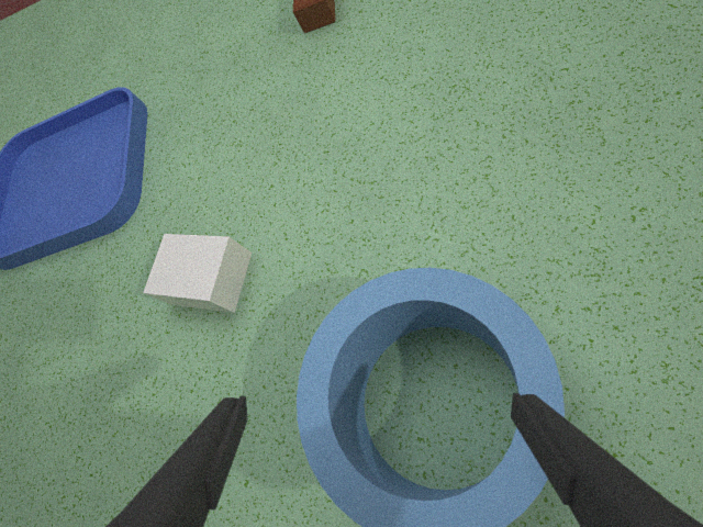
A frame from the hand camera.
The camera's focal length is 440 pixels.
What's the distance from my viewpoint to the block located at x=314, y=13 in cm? 33.6 cm
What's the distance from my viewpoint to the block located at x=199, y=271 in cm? 26.5 cm
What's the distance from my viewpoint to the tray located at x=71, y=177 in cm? 38.7 cm
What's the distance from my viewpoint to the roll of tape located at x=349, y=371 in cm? 20.8 cm
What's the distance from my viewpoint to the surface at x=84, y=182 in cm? 37.7 cm
